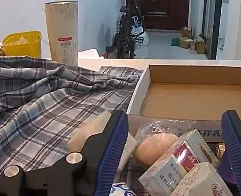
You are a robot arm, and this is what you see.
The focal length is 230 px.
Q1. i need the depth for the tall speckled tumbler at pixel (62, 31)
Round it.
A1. 49 cm

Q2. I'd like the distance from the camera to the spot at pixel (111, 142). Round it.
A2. 9 cm

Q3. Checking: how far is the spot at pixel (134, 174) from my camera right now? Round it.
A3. 26 cm

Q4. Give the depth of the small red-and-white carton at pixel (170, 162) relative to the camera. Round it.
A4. 20 cm

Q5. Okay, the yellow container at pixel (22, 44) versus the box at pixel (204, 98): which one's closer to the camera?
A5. the box

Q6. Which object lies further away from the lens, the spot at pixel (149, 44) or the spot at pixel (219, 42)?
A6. the spot at pixel (149, 44)

